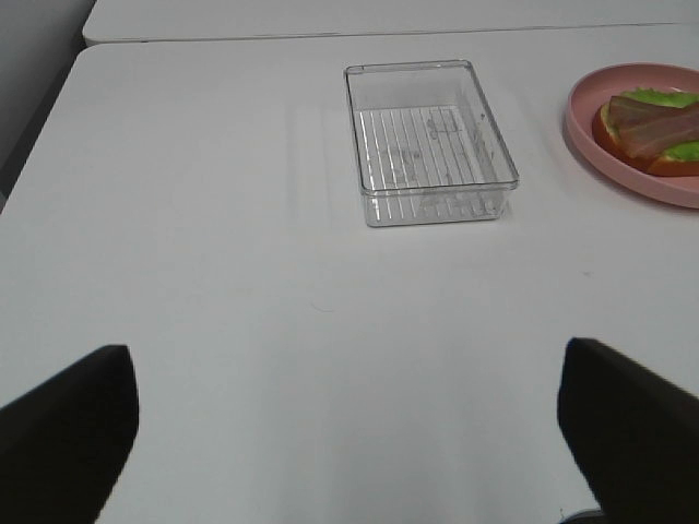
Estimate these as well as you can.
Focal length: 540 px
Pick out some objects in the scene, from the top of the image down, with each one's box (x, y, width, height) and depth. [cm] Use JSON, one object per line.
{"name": "pink plate", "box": [566, 63, 133, 146], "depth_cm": 58.7}
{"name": "sandwich", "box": [592, 88, 107, 89], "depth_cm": 51.5}

